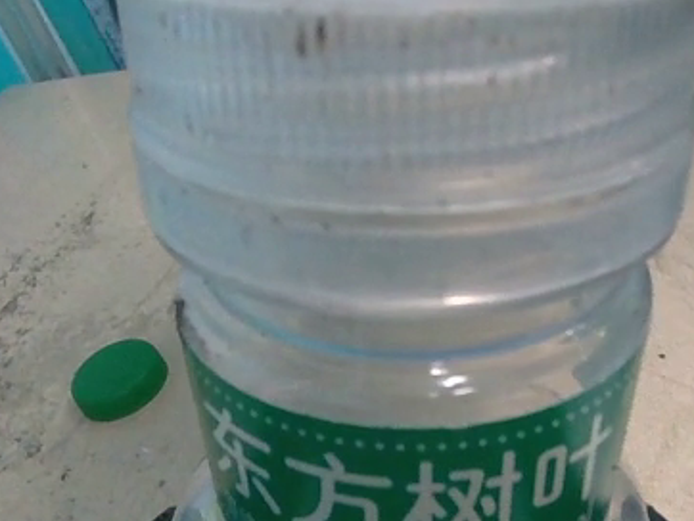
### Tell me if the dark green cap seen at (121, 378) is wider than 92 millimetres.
no

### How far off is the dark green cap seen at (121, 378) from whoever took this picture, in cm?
31.9 centimetres

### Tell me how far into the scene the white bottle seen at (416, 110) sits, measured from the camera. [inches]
1.5 inches

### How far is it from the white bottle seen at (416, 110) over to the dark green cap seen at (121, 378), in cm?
31.0 centimetres

